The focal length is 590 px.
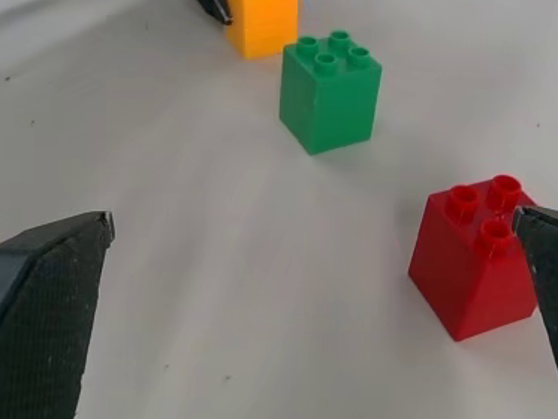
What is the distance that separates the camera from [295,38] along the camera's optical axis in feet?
1.05

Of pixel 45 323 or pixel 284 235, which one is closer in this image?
pixel 45 323

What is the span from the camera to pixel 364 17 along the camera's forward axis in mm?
357

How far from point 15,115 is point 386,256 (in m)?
0.18

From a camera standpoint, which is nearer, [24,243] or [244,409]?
[24,243]

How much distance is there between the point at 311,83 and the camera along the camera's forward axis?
0.24m

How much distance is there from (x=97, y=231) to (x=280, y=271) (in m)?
0.12

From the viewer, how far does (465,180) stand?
0.25 meters

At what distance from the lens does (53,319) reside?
0.255 feet

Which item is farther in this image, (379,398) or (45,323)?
(379,398)

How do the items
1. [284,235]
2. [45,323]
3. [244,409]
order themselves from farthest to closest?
[284,235]
[244,409]
[45,323]

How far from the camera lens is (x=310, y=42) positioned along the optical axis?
0.824 feet

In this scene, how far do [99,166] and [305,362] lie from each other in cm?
12.1

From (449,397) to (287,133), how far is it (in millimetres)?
136

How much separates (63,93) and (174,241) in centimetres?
11.4

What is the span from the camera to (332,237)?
0.22 m

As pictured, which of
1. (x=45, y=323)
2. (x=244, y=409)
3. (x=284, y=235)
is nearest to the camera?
(x=45, y=323)

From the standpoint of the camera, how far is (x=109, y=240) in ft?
0.34

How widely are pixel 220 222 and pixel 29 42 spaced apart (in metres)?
0.17

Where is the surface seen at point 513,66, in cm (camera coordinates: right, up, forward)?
(12.9, 7.9, 31.8)

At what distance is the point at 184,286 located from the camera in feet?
0.66

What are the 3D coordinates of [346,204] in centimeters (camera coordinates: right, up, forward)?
(2.7, 0.3, 23.4)

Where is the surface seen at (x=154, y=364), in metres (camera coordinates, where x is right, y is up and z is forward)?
(-0.037, -0.046, 0.180)
